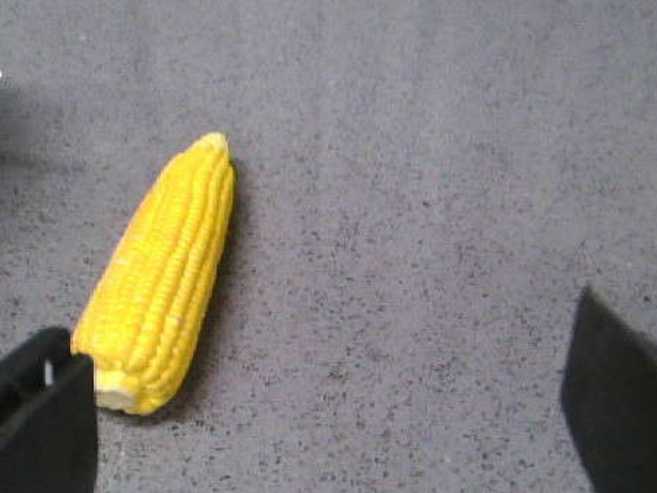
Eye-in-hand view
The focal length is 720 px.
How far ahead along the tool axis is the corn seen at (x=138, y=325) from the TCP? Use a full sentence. Along where the gripper points, the separation between its tips and the corn seen at (x=138, y=325) is 16.0 centimetres.
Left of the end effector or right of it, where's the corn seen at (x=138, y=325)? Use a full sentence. Compared with the jaws, the corn seen at (x=138, y=325) is off to the left.
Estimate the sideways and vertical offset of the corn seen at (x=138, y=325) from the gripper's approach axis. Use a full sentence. Aligning the claw with the corn seen at (x=138, y=325) in the gripper's frame takes 7.6 centimetres left and 9.2 centimetres down.
